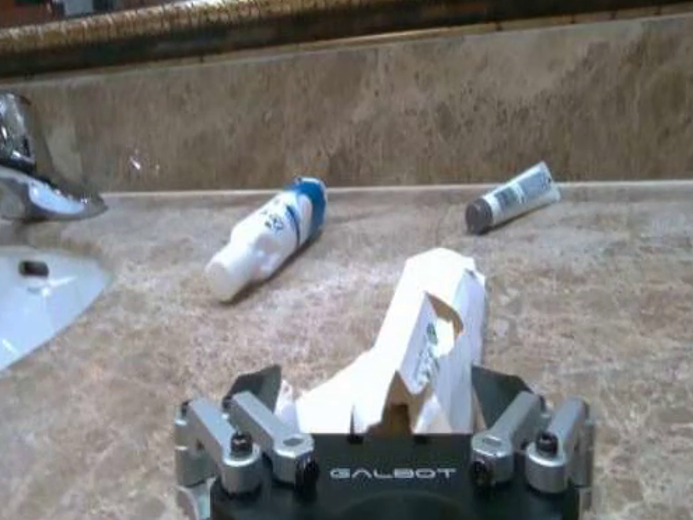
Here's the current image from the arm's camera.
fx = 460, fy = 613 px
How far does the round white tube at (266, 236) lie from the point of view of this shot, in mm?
~358 millimetres.
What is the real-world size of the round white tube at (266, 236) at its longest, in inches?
~5.3 inches.
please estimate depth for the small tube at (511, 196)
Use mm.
~412 millimetres.
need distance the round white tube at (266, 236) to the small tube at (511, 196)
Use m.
~0.219 metres.
